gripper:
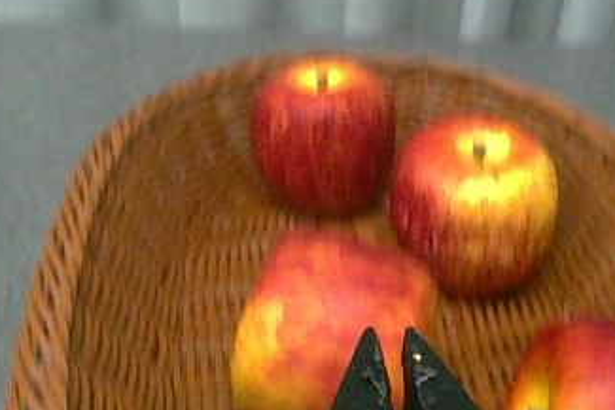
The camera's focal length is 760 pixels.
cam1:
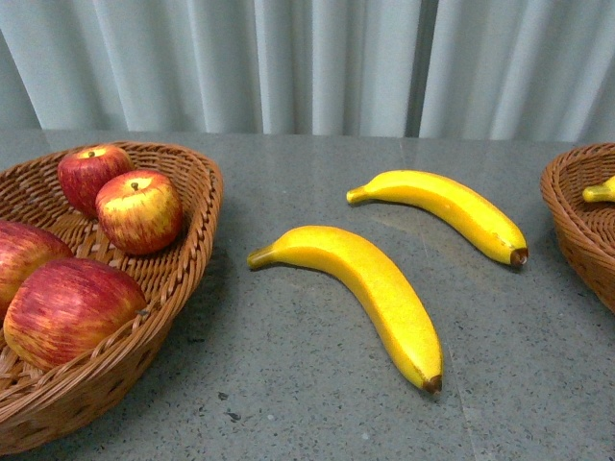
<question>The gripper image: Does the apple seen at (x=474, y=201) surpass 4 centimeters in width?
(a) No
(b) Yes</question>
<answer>(b)</answer>
